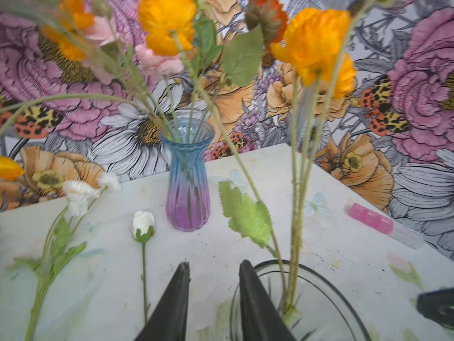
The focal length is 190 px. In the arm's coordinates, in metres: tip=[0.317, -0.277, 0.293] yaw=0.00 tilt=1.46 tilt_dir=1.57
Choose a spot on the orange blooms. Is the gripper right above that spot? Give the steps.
Orange blooms: at (315, 44)
Going straight down, the gripper lands: below the picture
Error right in the picture ≈ 0.070 m
Error up in the picture ≈ 0.113 m
Picture right, in the arm's axes = (cos(yaw), sin(yaw)) = (cos(0.00), sin(0.00)) = (1.000, 0.000)
Picture up, in the arm's axes = (-sin(yaw), cos(yaw)) = (0.000, 1.000)
Move = error right × picture right + error up × picture up = 0.070 × (1.000, 0.000) + 0.113 × (0.000, 1.000) = (0.070, 0.113) m
Goal = tip + move = (0.317, -0.277) + (0.070, 0.113) = (0.387, -0.164) m
Distance to move = √(0.070² + 0.113²) = 0.133 m
Lined up (within 0.02 m)? 0.133 ≥ 0.02, so no
